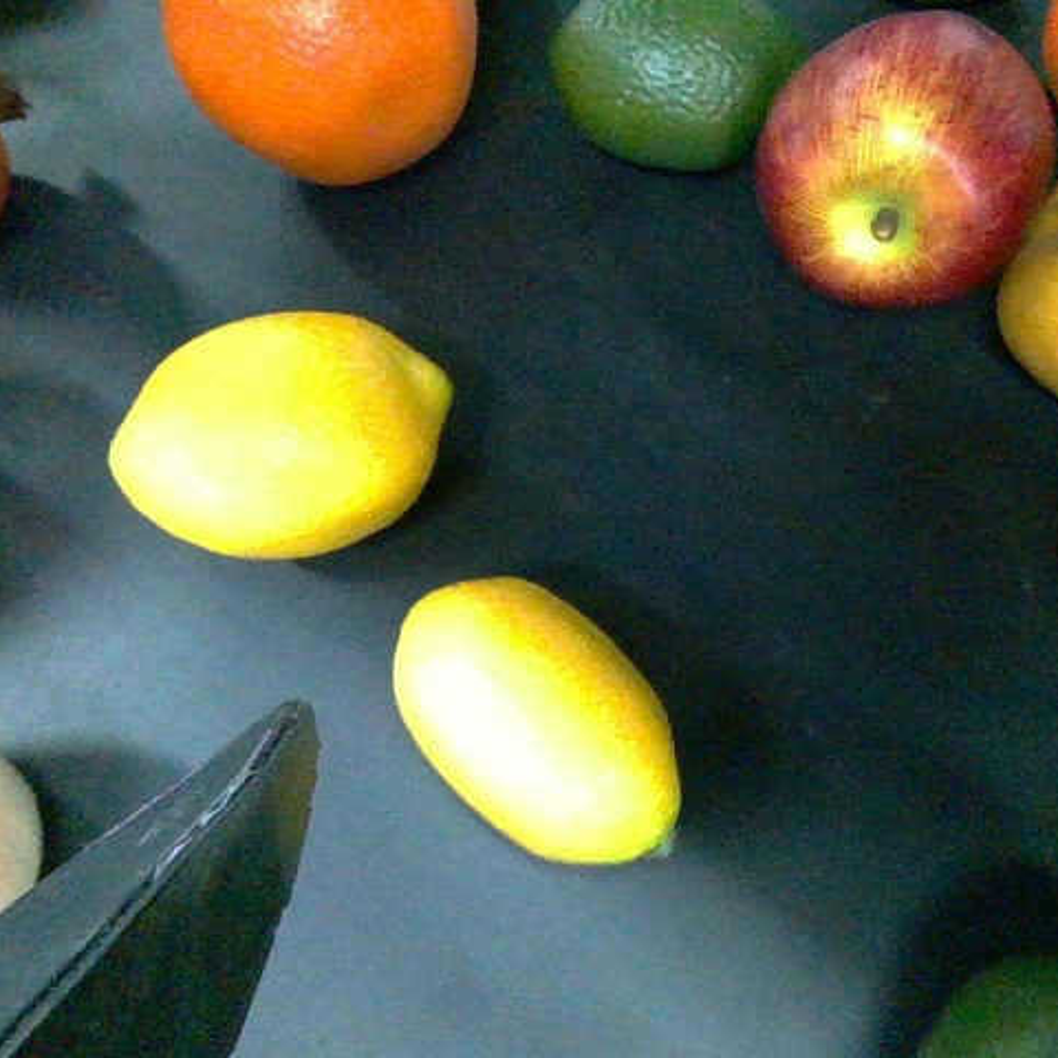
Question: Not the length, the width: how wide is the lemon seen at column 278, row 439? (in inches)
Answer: The lemon seen at column 278, row 439: about 3.0 in.

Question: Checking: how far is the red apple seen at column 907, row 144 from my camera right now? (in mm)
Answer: The depth is 228 mm.

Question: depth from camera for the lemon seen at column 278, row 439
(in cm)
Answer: About 21.5 cm.

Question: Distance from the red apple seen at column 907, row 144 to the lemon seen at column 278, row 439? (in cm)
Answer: Approximately 17.8 cm.

